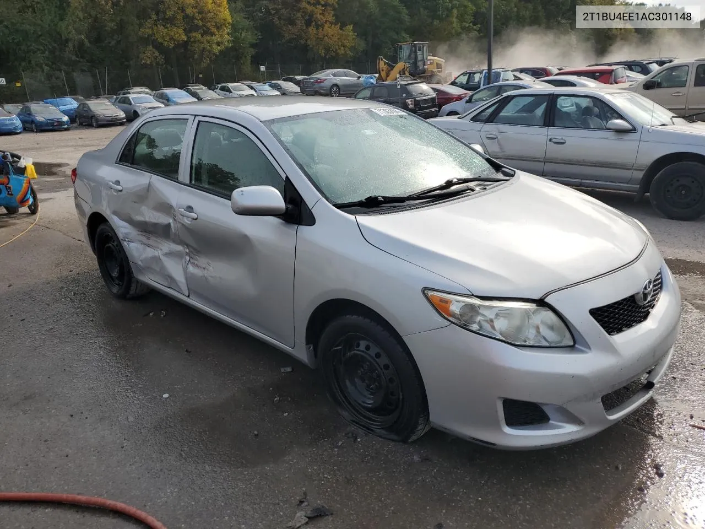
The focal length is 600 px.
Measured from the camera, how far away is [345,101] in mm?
4168

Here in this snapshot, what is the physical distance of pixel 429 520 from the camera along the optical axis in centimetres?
252

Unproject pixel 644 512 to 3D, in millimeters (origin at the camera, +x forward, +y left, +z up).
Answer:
(2494, -1221, -1037)

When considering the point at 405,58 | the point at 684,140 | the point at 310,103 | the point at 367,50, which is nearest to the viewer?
the point at 310,103

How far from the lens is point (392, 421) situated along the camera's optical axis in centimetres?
291

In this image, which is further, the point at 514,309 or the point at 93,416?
the point at 93,416

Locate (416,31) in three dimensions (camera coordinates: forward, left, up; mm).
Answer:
(60406, -6508, 23658)

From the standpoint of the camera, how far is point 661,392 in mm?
3361

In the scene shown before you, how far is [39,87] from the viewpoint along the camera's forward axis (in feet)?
136

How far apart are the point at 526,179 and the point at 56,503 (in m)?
3.18

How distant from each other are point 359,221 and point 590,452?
159 cm

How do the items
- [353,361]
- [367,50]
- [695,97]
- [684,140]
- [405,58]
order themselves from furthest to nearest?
[367,50]
[405,58]
[695,97]
[684,140]
[353,361]

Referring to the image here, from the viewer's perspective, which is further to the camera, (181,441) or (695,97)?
(695,97)

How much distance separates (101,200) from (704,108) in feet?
39.2

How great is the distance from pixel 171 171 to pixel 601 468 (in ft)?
10.4

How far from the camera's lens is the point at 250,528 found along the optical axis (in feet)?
8.31

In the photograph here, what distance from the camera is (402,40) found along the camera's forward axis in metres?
58.4

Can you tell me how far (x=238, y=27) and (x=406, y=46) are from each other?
748 inches

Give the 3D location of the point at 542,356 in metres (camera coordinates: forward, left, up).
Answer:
(2.45, -0.78, -0.38)

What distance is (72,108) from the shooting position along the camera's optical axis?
31.5m

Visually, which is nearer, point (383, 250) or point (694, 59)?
point (383, 250)

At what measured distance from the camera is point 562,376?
243cm

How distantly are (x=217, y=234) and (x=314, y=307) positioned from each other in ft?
2.98
